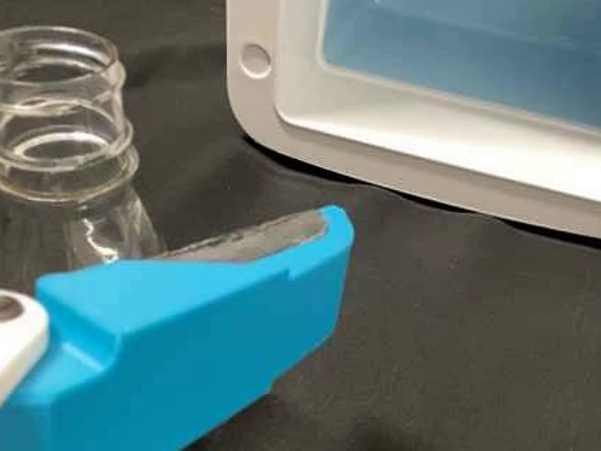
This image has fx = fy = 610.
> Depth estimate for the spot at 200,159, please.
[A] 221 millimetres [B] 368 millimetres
[B] 368 millimetres
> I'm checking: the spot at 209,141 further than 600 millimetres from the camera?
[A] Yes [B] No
[B] No
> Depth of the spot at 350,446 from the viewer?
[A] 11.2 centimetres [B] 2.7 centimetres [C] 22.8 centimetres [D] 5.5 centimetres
[C] 22.8 centimetres
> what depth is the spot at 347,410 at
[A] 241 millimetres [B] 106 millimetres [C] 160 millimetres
[A] 241 millimetres
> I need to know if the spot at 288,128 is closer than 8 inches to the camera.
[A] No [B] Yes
[A] No
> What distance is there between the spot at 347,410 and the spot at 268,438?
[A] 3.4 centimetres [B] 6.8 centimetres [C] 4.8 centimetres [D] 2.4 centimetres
[A] 3.4 centimetres
